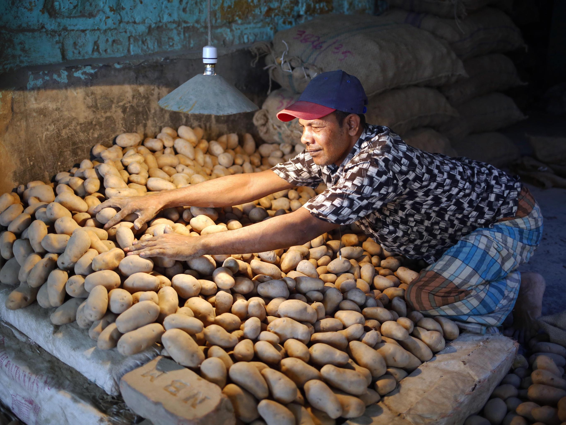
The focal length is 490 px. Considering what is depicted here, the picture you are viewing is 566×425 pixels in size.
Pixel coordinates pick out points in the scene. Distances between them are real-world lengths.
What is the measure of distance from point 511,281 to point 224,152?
77.6 inches

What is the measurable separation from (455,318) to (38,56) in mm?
2451

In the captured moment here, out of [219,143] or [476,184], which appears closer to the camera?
[476,184]

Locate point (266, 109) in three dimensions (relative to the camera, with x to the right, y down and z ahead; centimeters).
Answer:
(-11, -73, 344)

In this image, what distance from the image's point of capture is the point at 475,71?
14.3 ft

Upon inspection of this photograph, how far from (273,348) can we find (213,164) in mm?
1729

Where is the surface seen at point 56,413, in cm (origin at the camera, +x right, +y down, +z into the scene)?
(-88, 78, 189)

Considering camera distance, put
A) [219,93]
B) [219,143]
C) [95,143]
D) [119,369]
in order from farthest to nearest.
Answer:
[219,143] > [95,143] > [219,93] > [119,369]

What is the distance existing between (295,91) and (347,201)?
158 centimetres

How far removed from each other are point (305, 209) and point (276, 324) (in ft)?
1.56

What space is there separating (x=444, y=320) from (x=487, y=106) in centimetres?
303

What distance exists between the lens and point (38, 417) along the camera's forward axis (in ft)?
6.51

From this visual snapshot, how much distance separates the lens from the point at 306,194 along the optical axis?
120 inches

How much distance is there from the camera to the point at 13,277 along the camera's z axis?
217 centimetres

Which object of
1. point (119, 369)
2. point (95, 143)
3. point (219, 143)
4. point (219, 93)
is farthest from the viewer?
point (219, 143)

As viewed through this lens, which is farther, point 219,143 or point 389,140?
point 219,143

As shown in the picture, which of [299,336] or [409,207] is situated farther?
[409,207]

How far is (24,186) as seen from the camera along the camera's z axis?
2.56 metres

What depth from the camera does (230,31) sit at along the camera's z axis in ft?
11.0

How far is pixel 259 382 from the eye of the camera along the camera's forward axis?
5.29ft

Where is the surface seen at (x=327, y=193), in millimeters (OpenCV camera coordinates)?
(184, -79, 2010)

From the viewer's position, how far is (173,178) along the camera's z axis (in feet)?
9.34

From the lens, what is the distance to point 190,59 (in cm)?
317
